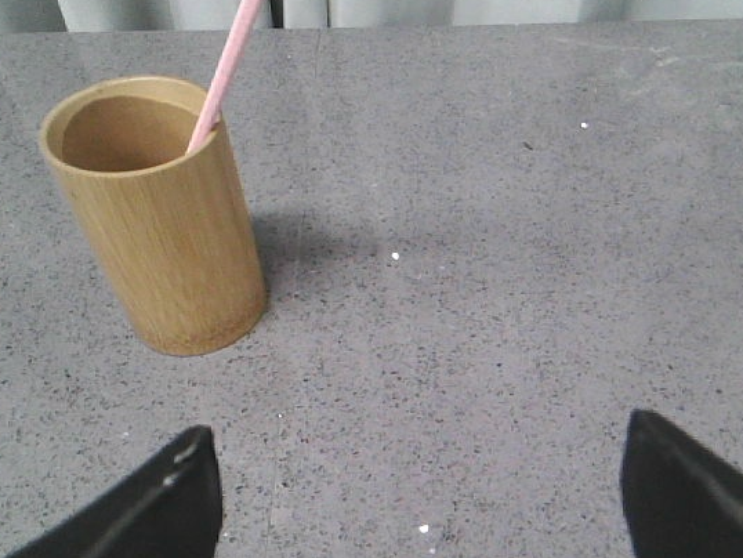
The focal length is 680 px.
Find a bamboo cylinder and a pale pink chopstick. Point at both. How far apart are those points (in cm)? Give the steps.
Bamboo cylinder: at (162, 216), depth ≈ 30.5 cm
Pale pink chopstick: at (225, 75), depth ≈ 28.7 cm
Difference across the image ≈ 6.6 cm
Depth difference = 30.5 − 28.7 = 1.8 cm
Total distance = √(difference across the image² + depth difference²) = √(6.6² + 1.8²) = 6.8 cm
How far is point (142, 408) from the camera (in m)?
0.36
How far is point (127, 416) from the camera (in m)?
0.36
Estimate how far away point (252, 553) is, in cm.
31.0
